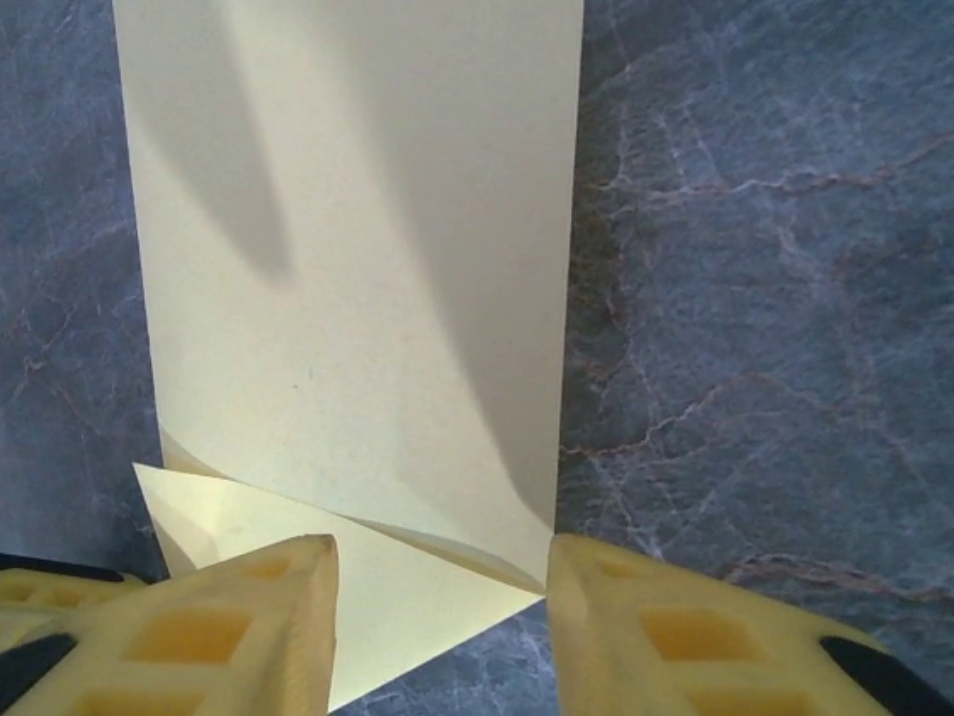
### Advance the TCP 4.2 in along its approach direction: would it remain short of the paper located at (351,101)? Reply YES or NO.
NO

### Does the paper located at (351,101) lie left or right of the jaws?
left

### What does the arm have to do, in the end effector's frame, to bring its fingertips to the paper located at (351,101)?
left: 0.7 in, then up: 2.1 in, then forward: 2.7 in

